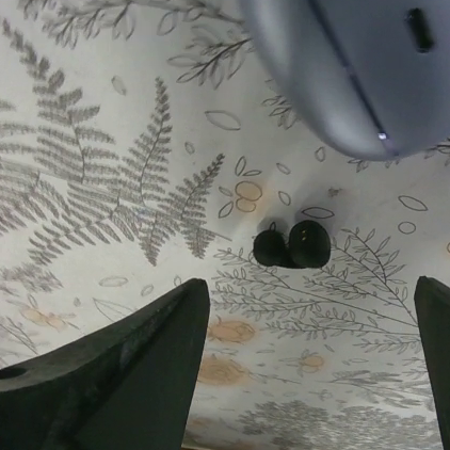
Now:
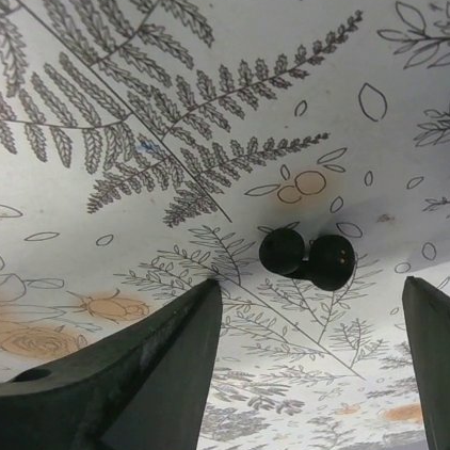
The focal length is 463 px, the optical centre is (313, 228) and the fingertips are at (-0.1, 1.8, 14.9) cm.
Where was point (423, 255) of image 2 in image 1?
[412, 209]
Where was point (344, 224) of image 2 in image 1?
[308, 210]
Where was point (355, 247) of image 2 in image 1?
[334, 225]
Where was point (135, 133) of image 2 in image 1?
[130, 207]
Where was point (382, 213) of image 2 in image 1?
[327, 189]
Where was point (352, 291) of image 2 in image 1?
[388, 265]
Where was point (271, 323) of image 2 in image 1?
[352, 316]
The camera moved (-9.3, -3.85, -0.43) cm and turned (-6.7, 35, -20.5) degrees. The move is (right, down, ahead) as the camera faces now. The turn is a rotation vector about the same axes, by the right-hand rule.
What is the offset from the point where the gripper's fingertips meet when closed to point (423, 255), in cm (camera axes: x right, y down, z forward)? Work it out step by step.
Same point in image 1: (412, 209)
Lens distortion: small
Corrected for the turn = (412, 209) rotated by (6.7, -35, 20.5) degrees = (134, 136)
Shift in x = 134 - 423 = -289 px
Pixels from centre = 134 - 313 = -179 px
Depth = (focal length * move right - pixels from centre * move ahead) / shift = (463 * (-9.3) - (-179) * (-0.43)) / (-289) = (-4305.9 - 76.97) / (-289) = -4382.87 / (-289) = 15.2 cm
Right of the camera = (x - centre x) * depth / focal length = (423 - 313) * 15.2 / 463 = 3.6 cm
Down from the camera = (y - centre y) * depth / focal length = (255 - 228) * 15.2 / 463 = 0.9 cm
Offset = (right, down, depth) - fingertips = (3.6, 0.9, 15.2) - (-0.1, 1.8, 14.9) = (3.7, -0.9, 0.3) cm
Would closing now pinch that exact spot? maybe
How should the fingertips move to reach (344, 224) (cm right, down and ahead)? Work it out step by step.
Same point in image 1: (308, 210)
Lens distortion: small
Corrected for the turn = (308, 210) rotated by (6.7, -35, 20.5) degrees = (7, 84)
Shift in x = 7 - 344 = -337 px
Pixels from centre = 7 - 313 = -306 px
Depth = (focal length * move right - pixels from centre * move ahead) / shift = (463 * (-9.3) - (-306) * (-0.43)) / (-337) = (-4305.9 - 131.58) / (-337) = -4437.48 / (-337) = 13.2 cm
Right of the camera = (x - centre x) * depth / focal length = (344 - 313) * 13.2 / 463 = 0.9 cm
Down from the camera = (y - centre y) * depth / focal length = (224 - 228) * 13.2 / 463 = -0.1 cm
Offset = (right, down, depth) - fingertips = (0.9, -0.1, 13.2) - (-0.1, 1.8, 14.9) = (1.0, -1.9, -1.7) cm
Would closing now pinch that exact spot? no
